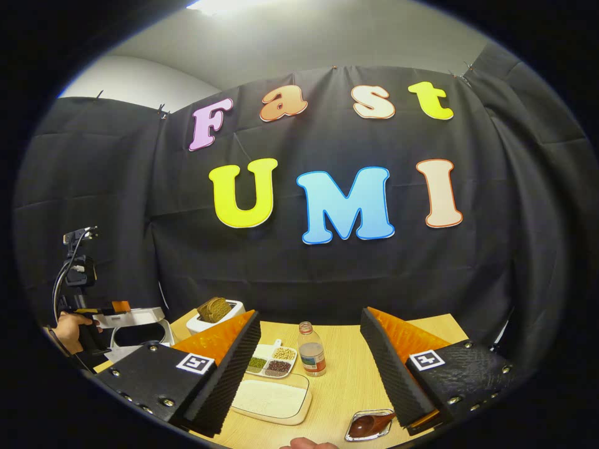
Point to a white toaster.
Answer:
[213, 321]

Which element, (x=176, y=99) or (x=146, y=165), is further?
(x=176, y=99)

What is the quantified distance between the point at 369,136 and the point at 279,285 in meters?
0.76

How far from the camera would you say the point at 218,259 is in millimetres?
826

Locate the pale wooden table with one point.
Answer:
(344, 386)

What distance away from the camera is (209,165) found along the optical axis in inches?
32.68

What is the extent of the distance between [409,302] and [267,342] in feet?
1.81

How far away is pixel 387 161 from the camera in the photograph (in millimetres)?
671

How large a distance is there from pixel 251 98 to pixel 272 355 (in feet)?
4.01

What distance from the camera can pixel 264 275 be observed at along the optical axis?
0.78 m

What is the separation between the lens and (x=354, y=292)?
0.70 m

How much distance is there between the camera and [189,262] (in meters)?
0.85

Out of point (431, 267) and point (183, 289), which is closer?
point (431, 267)

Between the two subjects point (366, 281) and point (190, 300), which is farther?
point (190, 300)

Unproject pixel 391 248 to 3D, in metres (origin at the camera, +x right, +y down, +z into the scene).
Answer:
(0.331, 0.097, 0.665)

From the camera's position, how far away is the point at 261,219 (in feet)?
2.55

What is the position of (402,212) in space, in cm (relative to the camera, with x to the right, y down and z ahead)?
(37.1, -4.9, 65.5)

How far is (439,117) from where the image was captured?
1.978 ft

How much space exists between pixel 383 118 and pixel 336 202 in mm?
462
